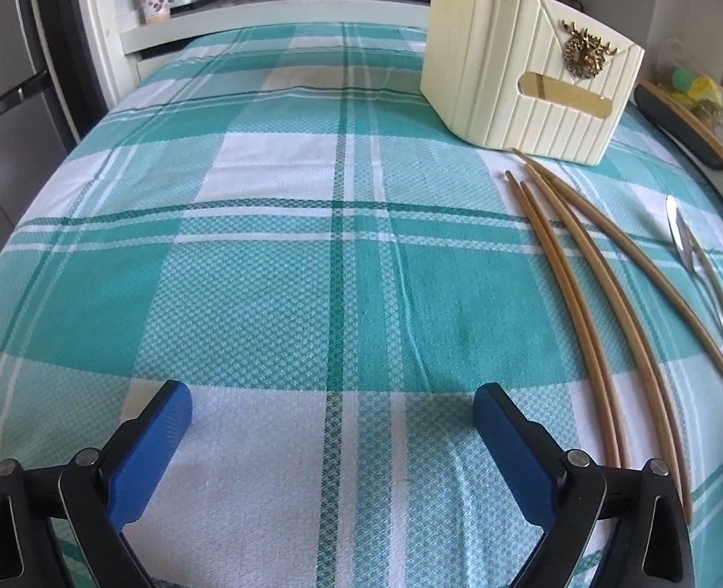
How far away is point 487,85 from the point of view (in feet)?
0.597

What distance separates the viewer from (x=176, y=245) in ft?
0.478

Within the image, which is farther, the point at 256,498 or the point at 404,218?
the point at 404,218

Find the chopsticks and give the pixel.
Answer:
[622,310]

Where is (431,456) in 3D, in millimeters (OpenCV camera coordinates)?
(25, 54, 103)

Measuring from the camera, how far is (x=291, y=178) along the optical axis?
180 mm

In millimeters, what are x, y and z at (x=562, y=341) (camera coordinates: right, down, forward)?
(92, 21, 132)

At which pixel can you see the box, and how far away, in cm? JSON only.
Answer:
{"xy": [525, 76], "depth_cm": 17.1}

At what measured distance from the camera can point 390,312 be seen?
0.439ft

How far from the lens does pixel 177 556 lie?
72 millimetres

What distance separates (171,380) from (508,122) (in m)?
0.250

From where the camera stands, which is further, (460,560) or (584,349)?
(584,349)

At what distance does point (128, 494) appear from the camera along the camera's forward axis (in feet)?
0.187

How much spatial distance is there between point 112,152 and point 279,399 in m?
0.242

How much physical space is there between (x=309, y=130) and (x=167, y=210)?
0.113m

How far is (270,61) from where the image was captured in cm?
32.2

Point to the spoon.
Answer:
(717, 303)

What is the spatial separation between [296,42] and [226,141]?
314 millimetres

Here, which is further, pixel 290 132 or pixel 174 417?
pixel 290 132

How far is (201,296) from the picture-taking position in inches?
5.15
